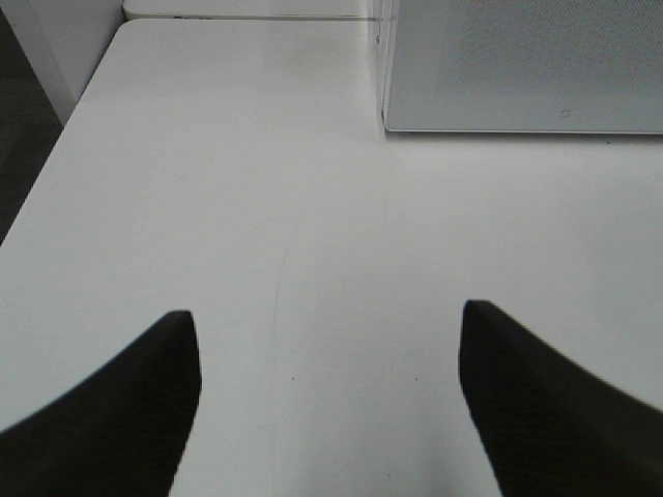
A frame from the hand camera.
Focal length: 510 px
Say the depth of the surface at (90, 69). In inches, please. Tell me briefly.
The depth of the surface at (90, 69) is 24.2 in.
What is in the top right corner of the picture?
It is a flat grey panel with a fine speckled texture and a straight lower edge.
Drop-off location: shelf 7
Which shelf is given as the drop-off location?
Shelf 7.
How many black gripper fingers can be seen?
There are two.
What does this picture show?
It shows a mostly bare, pale surface with a grey panel at the top right and two dark gripper fingers reaching in from the bottom.
